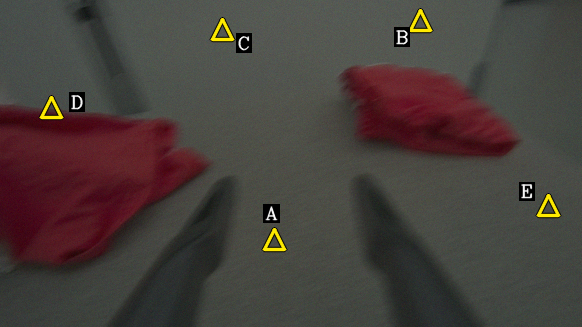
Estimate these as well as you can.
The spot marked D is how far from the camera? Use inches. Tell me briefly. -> The depth is 26.1 inches.
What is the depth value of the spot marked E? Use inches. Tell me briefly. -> Estimated at 9.1 inches.
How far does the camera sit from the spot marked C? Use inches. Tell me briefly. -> 26.0 inches, roughly.
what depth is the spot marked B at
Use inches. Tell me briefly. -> The camera is 29.6 inches from the spot marked B.
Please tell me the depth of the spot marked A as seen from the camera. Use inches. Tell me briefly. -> The camera is 8.5 inches from the spot marked A.
